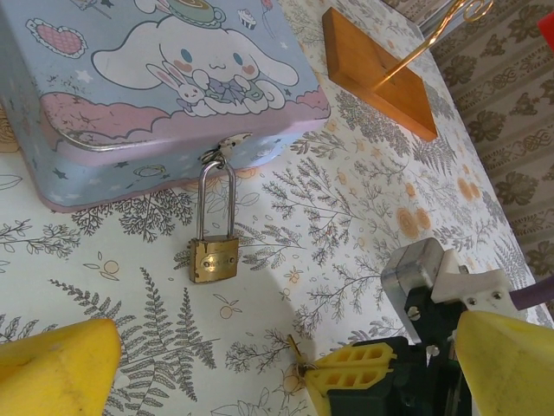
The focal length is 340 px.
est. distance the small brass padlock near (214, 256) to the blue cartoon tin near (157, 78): 10.2 cm.
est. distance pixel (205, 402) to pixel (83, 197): 12.8 cm.
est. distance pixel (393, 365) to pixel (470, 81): 72.3 cm.
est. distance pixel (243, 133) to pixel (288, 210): 10.8 cm.
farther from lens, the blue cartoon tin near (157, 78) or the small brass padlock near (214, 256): The small brass padlock.
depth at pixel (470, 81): 71.4 cm.
